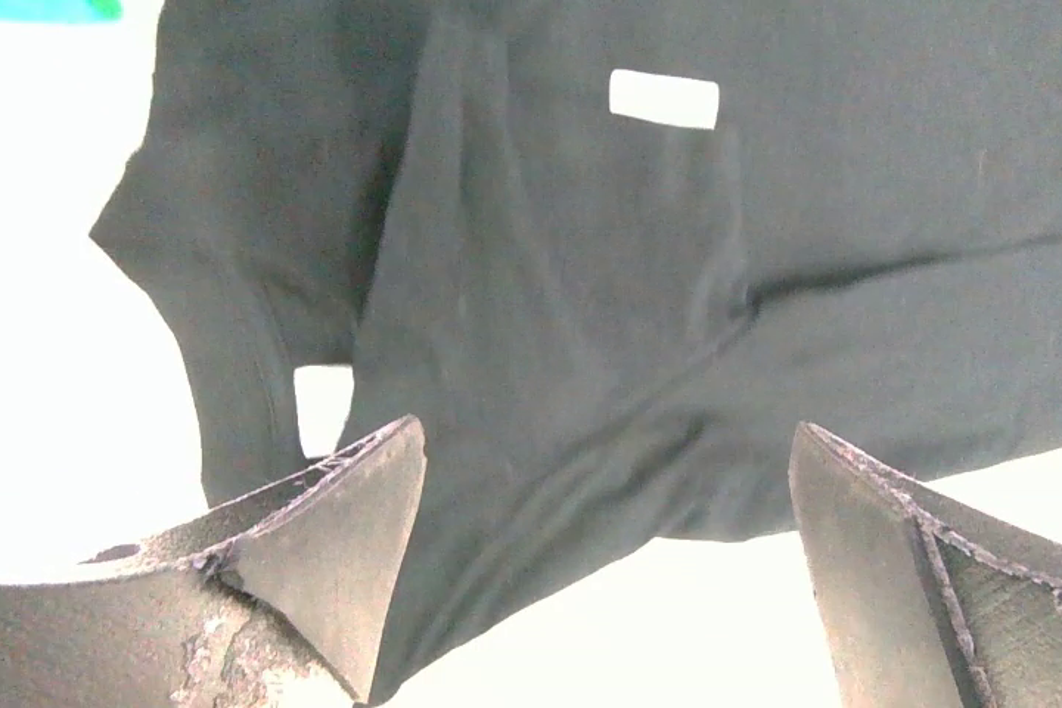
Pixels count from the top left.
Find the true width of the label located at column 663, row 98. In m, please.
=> 0.019 metres
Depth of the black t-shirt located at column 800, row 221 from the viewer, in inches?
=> 11.9 inches
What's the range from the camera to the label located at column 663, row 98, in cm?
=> 25.9 centimetres
